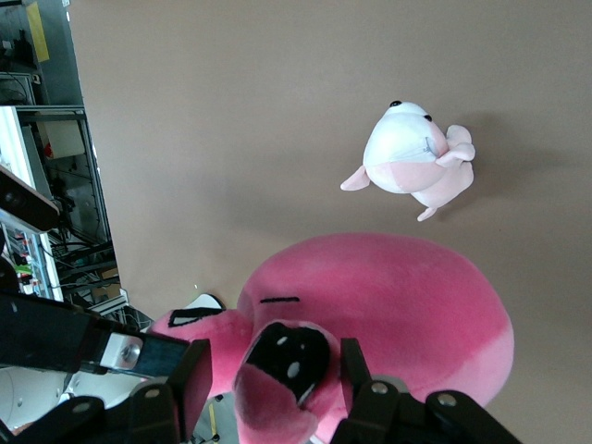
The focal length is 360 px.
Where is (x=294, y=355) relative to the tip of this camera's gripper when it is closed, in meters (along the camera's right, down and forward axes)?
(0.009, 0.002, 0.002)

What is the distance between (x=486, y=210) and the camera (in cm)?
53.0

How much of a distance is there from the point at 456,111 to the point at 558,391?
444mm

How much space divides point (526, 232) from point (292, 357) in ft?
1.55

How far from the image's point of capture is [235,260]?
0.96 meters

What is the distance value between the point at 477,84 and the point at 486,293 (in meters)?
0.39

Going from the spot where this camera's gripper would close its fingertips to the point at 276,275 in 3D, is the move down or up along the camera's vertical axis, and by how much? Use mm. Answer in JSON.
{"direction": "up", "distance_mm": 27}

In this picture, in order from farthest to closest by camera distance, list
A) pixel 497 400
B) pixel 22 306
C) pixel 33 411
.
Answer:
pixel 497 400 > pixel 33 411 > pixel 22 306

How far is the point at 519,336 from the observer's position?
0.55 meters

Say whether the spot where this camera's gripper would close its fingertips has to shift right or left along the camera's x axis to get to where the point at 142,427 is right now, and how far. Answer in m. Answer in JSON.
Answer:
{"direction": "left", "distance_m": 0.029}

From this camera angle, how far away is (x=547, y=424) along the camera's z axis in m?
0.55

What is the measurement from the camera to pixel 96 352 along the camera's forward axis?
18.7 cm

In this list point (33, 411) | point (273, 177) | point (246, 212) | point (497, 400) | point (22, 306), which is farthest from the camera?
point (246, 212)

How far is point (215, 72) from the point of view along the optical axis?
82.6 cm

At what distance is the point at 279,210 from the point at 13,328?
64.0cm

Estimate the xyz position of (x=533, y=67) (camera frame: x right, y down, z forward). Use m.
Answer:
(0.299, -0.198, 0.451)

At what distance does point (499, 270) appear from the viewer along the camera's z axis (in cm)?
54.0

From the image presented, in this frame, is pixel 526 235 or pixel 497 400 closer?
pixel 526 235

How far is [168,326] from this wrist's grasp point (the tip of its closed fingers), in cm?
6.9

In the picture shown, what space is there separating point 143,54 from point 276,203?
1.987 ft

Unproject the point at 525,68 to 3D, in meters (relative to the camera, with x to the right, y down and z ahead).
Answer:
(0.293, -0.199, 0.456)

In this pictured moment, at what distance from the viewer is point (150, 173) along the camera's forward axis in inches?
44.82

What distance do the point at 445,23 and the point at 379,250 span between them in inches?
17.23

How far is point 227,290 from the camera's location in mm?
1028

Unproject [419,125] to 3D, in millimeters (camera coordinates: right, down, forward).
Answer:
(143, -115, 420)

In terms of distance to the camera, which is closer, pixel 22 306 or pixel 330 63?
pixel 22 306

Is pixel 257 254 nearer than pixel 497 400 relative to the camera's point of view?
No
